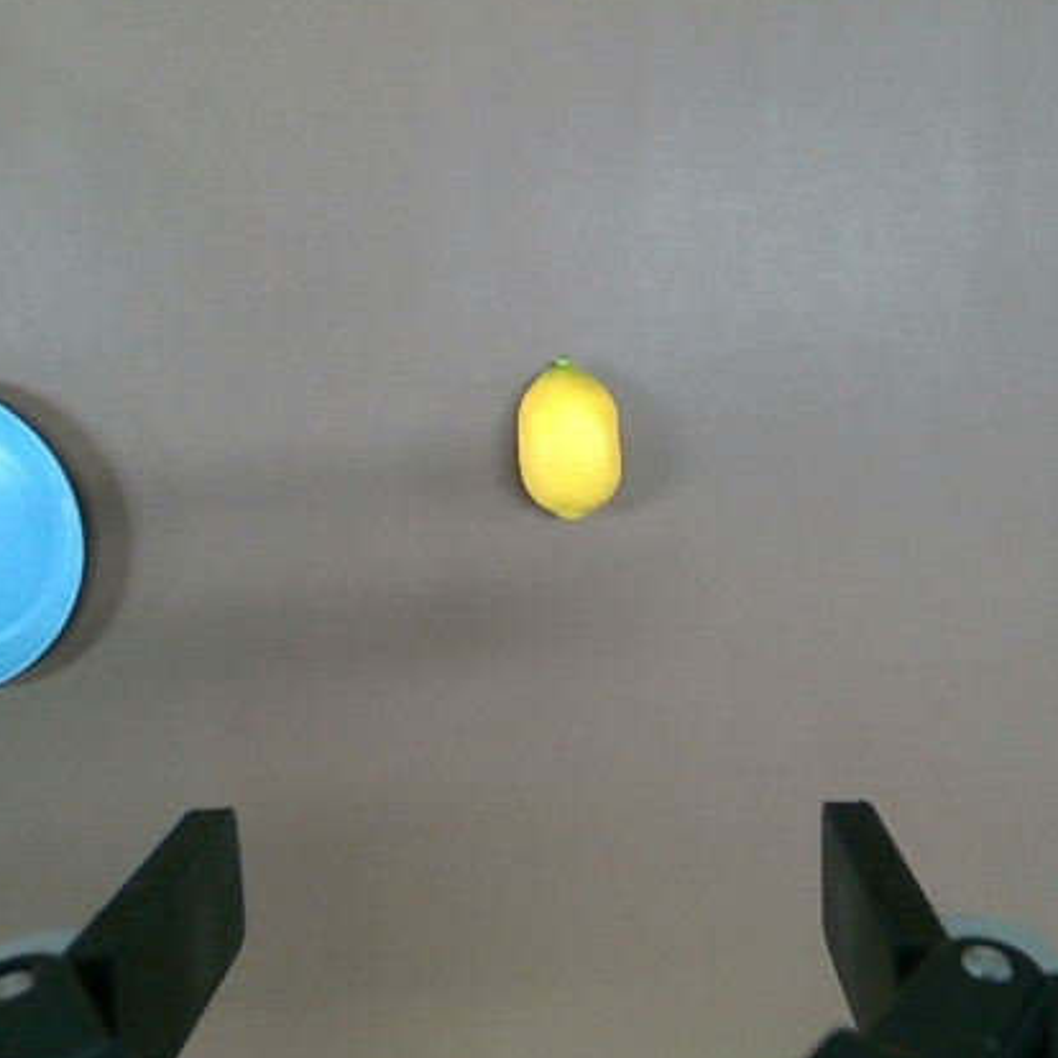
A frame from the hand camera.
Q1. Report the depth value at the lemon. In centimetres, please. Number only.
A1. 54.9

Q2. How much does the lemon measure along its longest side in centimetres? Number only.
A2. 9.2

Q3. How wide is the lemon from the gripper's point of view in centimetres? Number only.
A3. 5.6

